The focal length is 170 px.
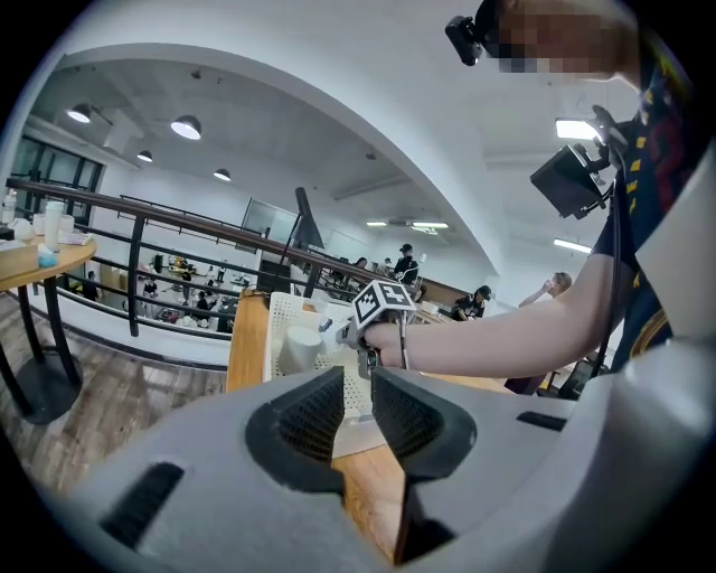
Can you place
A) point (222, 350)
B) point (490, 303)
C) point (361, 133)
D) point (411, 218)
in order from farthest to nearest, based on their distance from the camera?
point (411, 218) > point (490, 303) > point (361, 133) > point (222, 350)

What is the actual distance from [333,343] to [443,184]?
84.35 inches

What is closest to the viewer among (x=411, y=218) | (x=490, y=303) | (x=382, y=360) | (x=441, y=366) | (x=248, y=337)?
(x=441, y=366)

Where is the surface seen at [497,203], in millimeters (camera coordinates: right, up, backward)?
(2893, 1703, -2713)

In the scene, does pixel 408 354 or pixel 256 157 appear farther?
pixel 256 157

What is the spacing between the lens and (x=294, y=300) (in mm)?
443

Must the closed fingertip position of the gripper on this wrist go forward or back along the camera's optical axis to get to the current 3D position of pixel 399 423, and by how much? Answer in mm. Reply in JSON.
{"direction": "back", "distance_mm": 34}

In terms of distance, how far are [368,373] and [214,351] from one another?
1.370 metres

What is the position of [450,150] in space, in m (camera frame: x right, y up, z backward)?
(1.185, 1.726, -1.664)

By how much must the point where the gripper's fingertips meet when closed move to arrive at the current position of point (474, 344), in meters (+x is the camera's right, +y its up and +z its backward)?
(0.135, -0.019, -0.066)

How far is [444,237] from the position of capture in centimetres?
500.4

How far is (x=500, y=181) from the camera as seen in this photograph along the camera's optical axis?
2217 mm

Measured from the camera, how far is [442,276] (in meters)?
5.019

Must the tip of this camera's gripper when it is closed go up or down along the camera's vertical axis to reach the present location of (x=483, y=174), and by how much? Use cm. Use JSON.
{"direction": "up", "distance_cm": 195.8}

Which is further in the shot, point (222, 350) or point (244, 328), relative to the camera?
point (222, 350)

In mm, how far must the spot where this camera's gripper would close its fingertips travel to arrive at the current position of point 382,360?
164

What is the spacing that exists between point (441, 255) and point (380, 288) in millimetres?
5653

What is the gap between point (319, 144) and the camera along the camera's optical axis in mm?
3072

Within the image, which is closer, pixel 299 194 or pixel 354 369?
pixel 354 369

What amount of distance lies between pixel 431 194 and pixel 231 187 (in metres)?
6.004

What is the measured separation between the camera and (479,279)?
13.672ft

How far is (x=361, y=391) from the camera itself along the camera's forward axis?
0.361 m

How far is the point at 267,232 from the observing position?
18.770ft

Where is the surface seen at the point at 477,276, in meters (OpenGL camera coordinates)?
(3.396, 0.229, -4.228)

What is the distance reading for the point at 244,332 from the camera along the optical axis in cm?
41.7

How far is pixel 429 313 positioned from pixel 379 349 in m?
2.052

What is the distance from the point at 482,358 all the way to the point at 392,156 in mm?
1812
